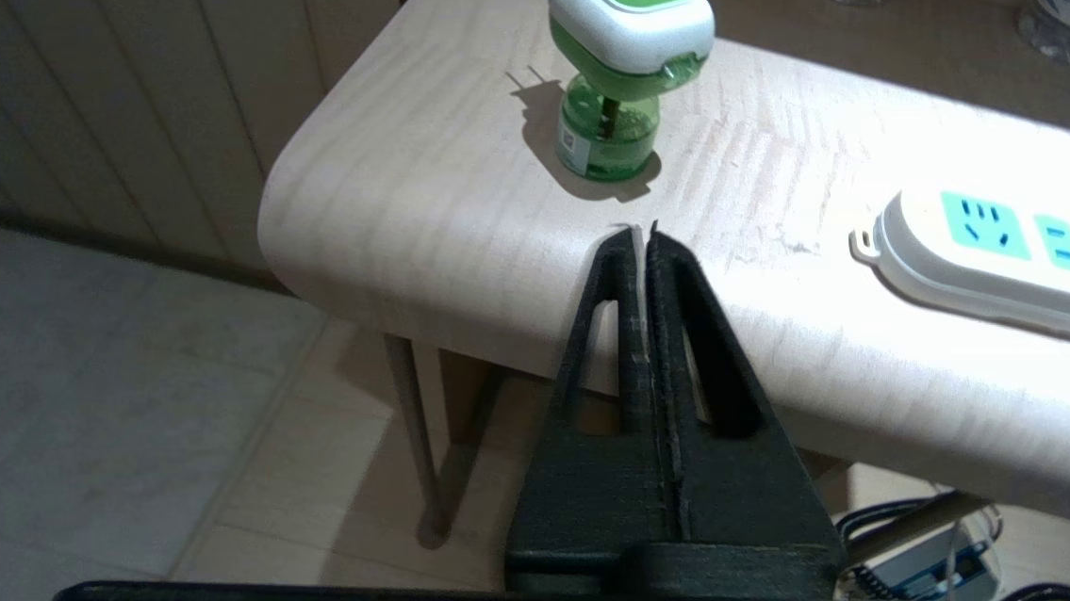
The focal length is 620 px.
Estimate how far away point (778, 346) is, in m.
0.26
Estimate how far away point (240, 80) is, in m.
0.77
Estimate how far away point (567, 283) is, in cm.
25.9
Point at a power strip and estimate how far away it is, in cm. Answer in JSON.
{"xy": [1006, 260], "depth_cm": 24.5}
